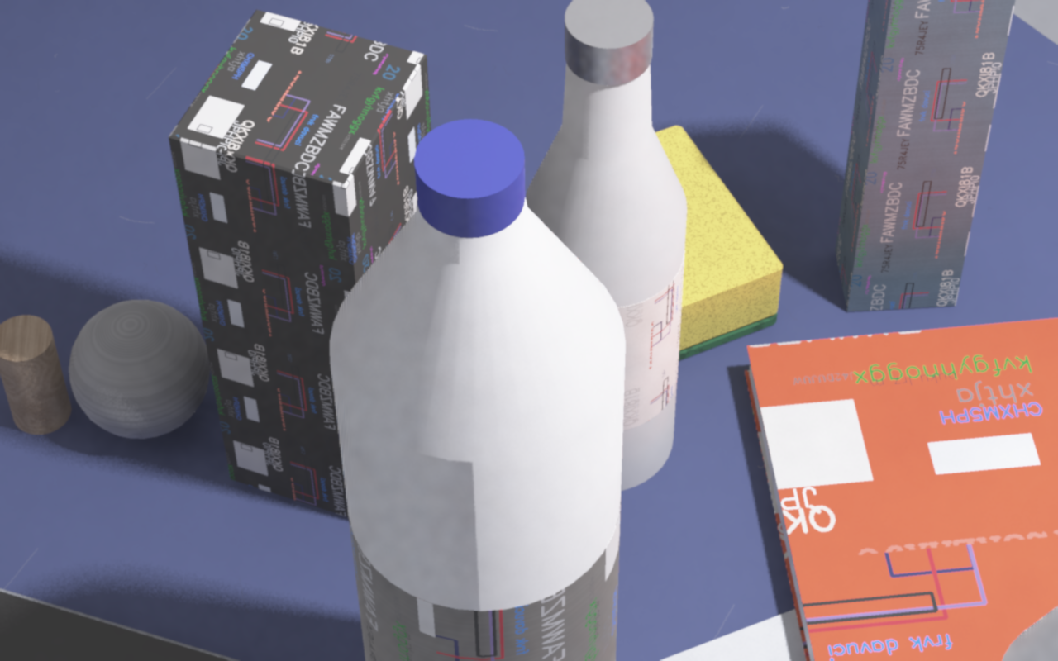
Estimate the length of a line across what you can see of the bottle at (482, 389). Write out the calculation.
Real size ≈ 8.5 cm
Edges: (334, 389), (623, 389)
Size in the image = 623 - 334 = 289 px
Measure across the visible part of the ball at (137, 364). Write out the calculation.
Real size ≈ 5.6 cm
Edges: (126, 300), (151, 436)
Size in the image = sqrt((151 - 126)^2 + (436 - 300)^2) = 138 px
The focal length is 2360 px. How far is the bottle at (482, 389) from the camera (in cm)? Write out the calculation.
Depth = focal length * real size / size in the image = 2360 * 8.5 / 289 = 69.4 cm
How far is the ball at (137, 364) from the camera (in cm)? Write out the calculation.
Depth = focal length * real size / size in the image = 2360 * 5.6 / 138 = 95.8 cm
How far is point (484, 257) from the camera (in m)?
0.649
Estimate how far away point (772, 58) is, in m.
1.117
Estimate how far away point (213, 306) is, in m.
0.873
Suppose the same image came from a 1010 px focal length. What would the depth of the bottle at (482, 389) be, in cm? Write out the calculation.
Depth = focal length * real size / size in the image = 1010 * 8.5 / 289 = 29.7 cm
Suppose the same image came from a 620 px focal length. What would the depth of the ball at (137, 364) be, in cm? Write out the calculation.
Depth = focal length * real size / size in the image = 620 * 5.6 / 138 = 25.2 cm
